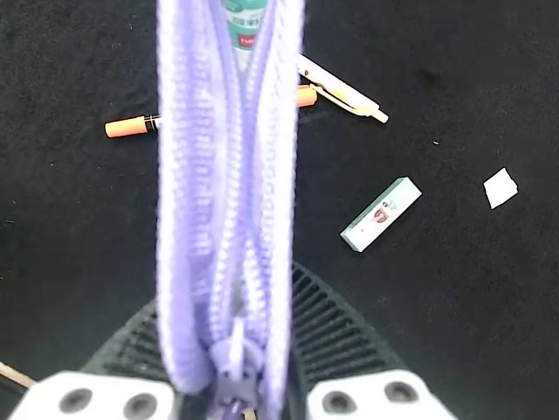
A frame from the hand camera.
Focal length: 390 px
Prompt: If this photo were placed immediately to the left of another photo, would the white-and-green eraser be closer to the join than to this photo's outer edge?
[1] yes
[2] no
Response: [1] yes

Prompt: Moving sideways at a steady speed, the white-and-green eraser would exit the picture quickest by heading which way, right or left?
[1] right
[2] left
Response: [1] right

